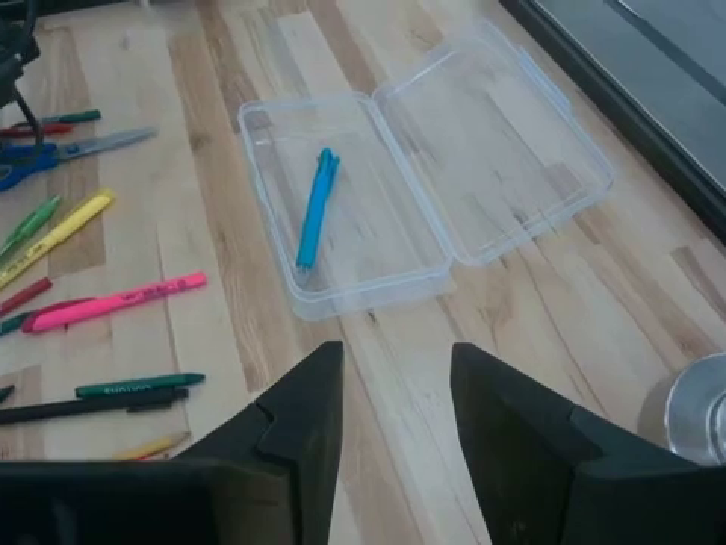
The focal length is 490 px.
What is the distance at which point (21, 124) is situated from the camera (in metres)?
0.488

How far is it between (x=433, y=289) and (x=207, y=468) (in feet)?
1.187

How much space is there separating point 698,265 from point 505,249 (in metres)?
0.156

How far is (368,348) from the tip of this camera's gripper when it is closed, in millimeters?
256

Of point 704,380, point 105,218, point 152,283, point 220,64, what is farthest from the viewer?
point 220,64

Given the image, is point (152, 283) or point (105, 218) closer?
point (152, 283)

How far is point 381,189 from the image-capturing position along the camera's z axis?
0.446 metres

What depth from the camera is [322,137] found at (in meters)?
0.483

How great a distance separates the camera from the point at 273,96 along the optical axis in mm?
515

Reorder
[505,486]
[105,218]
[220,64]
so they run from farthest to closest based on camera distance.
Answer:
[220,64]
[105,218]
[505,486]

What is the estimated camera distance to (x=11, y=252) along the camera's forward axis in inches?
15.78

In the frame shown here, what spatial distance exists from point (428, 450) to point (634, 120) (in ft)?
1.228

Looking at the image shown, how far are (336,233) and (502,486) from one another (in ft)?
1.143

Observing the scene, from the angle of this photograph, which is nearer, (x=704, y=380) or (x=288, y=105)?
(x=704, y=380)

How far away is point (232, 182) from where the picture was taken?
0.450m

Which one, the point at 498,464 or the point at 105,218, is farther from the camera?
the point at 105,218

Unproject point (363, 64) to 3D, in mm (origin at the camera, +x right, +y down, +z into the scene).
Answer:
(1, -230, 547)

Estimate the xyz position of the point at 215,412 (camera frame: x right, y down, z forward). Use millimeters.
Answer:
(-102, 97, 336)

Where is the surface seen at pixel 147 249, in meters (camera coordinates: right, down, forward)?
(-0.181, -0.019, 0.408)

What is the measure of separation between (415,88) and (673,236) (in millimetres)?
285

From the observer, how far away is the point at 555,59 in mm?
550

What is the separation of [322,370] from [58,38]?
0.664 m

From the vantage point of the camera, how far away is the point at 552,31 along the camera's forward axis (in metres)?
0.557

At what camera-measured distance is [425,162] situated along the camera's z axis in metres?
0.465

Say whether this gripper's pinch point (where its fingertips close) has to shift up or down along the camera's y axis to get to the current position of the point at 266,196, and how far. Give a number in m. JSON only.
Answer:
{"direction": "up", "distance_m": 0.088}

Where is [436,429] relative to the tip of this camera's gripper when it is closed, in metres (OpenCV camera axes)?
(0.041, 0.086, 0.222)

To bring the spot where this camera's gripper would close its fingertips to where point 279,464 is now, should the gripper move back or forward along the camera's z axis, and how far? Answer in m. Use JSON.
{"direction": "back", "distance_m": 0.052}
